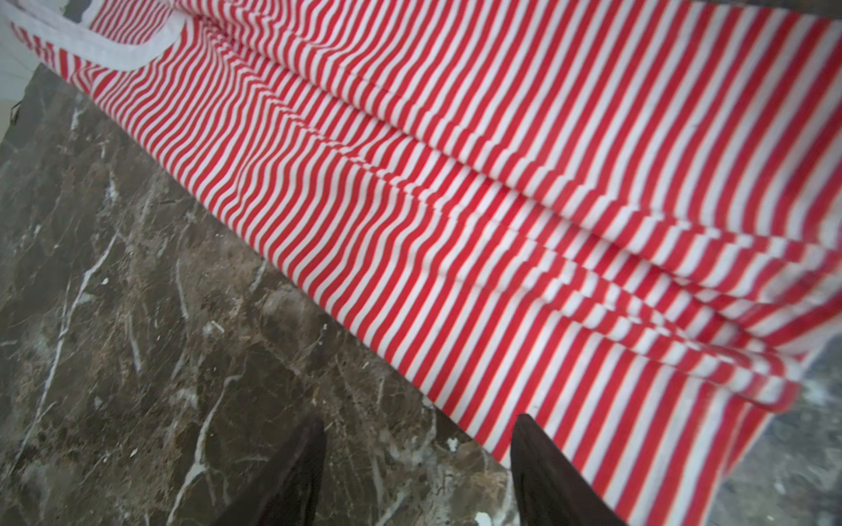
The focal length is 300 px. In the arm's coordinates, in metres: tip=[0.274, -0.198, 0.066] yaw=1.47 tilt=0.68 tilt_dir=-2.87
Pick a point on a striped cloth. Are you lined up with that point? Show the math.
Striped cloth: at (542, 187)
Where the gripper would land if lowered straight down: (446, 392)
Gap right in the picture ≈ 0.049 m
Gap up in the picture ≈ 0.089 m
Picture right, in the arm's axes = (cos(yaw), sin(yaw)) = (cos(1.47), sin(1.47)) = (0.101, 0.995)
Picture up, in the arm's axes = (-sin(yaw), cos(yaw)) = (-0.995, 0.101)
Move = gap right * picture right + gap up * picture up = 0.049 * (0.101, 0.995) + 0.089 * (-0.995, 0.101) = (-0.084, 0.058) m
Target = tip + move = (0.274, -0.198) + (-0.084, 0.058) = (0.190, -0.140) m
Length of the move = sqrt((-0.084)^2 + 0.058^2) = 0.102 m
Lined up (within 0.02 m)? 0.102 >= 0.02, so no
